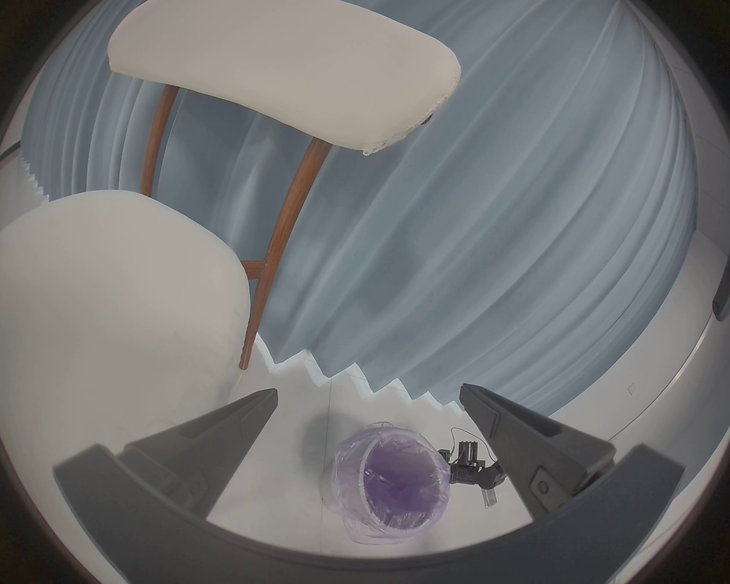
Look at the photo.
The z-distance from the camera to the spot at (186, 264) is 166 mm.
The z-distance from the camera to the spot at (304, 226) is 420 mm.
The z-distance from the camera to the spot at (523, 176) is 348 mm.
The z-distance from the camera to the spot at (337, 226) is 370 mm.
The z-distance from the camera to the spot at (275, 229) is 286 mm.
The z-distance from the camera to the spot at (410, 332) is 610 mm.
